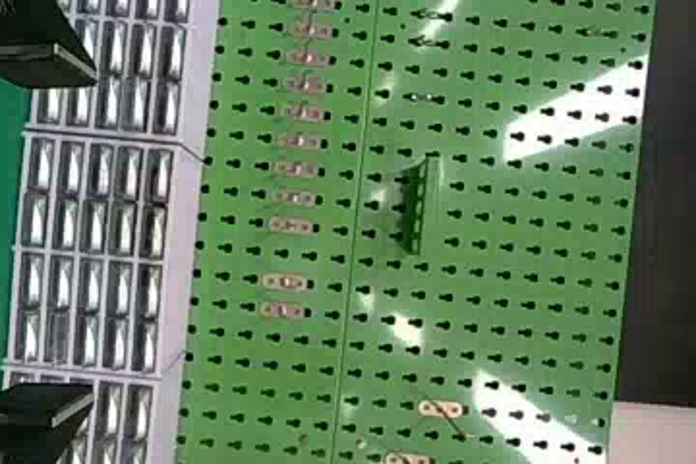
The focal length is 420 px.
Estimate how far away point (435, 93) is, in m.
0.741
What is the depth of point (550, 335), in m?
0.750
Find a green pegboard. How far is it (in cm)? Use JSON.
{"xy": [461, 261], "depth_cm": 74.2}
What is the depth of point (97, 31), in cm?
58.4
